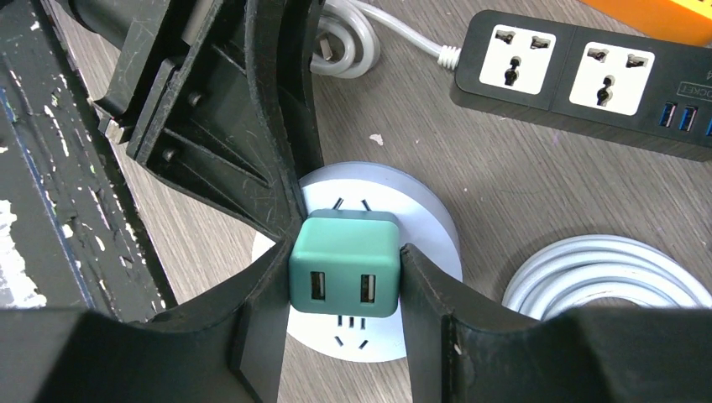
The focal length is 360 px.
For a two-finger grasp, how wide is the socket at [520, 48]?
3.4 cm

